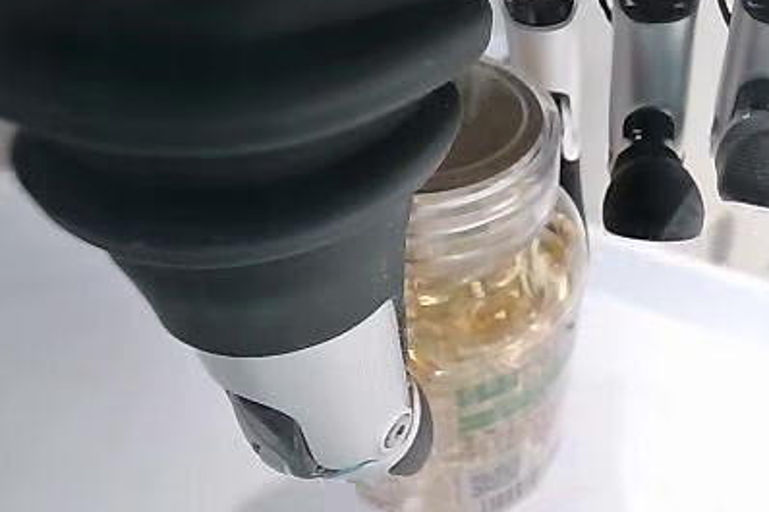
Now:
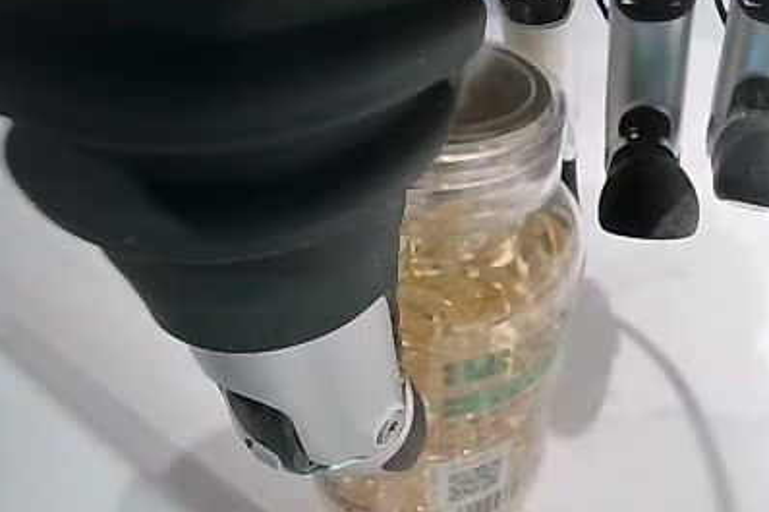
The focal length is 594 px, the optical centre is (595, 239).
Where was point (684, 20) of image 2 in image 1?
on the gripper
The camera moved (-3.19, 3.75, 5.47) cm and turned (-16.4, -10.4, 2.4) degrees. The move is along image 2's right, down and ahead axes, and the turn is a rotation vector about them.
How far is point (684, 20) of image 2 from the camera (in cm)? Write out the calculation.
In image 1: it moves with the camera, so can't triangulate
Depth by eye ≈ 13.4 cm
